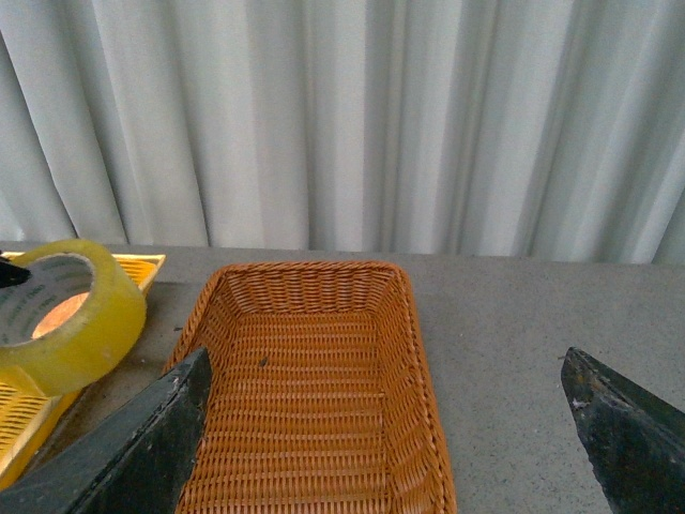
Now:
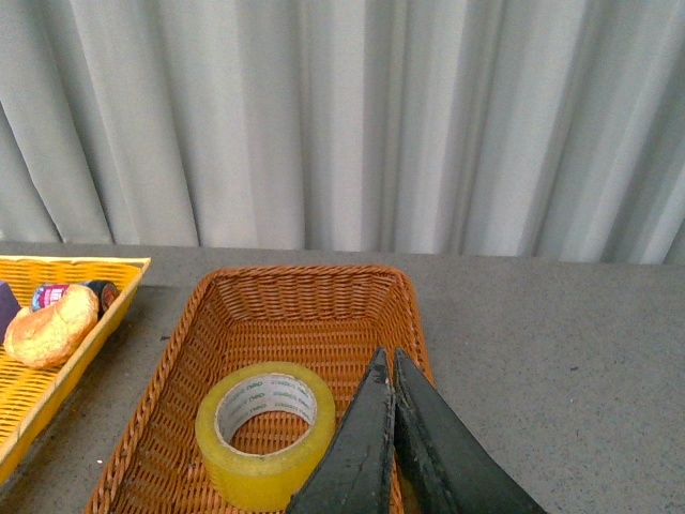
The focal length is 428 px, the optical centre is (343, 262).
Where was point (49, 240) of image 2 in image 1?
[68, 240]
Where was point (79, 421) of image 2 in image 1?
[101, 401]
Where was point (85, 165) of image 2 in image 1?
[103, 169]
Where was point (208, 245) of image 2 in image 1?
[217, 245]
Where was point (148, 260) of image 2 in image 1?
[162, 257]
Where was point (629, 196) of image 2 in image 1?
[617, 199]
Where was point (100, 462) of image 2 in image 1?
hidden
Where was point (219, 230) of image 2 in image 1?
[229, 231]
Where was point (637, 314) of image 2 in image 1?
[623, 309]
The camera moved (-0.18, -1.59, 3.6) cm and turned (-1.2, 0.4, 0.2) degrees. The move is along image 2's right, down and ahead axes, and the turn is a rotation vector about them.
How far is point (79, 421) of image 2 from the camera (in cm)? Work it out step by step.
Same point in image 1: (101, 401)
Lens distortion: small
Corrected for the turn = (101, 401) rotated by (1.2, -0.4, -0.2) degrees = (99, 393)
Parallax in y = 393 - 421 = -28 px
Pixels from centre = 393 - 262 = 131 px
Depth = (focal length · move down - pixels from centre · move ahead) / parallax = (428 · (-1.59) - 131 · 3.6) / (-28) = (-680.52 - 471.6) / (-28) = -1152.12 / (-28) = 41.1 cm
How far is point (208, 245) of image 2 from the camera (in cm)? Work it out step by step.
Same point in image 1: (217, 245)
Lens distortion: small
Corrected for the turn = (217, 245) rotated by (1.2, -0.4, -0.2) degrees = (214, 236)
Parallax in y = 236 - 245 = -9 px, too small to triangulate
Depth by eye ≈ 70.5 cm
